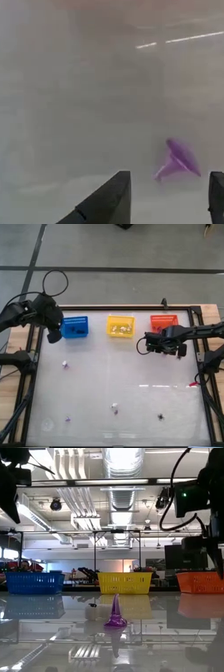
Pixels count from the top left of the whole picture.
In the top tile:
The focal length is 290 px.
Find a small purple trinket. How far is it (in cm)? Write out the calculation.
Location: (177, 161)
Endpoints: (173, 138), (177, 173)
Span in pixels = √((177 − 173)² + (173 − 138)²) = 35 px
True span ≈ 1.8 cm
Distance = focal length × true span / span in pixels = 290 × 1.8 / 35 = 14.9 cm
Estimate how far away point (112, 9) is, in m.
0.13
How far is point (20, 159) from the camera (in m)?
0.14
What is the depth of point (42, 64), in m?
0.14
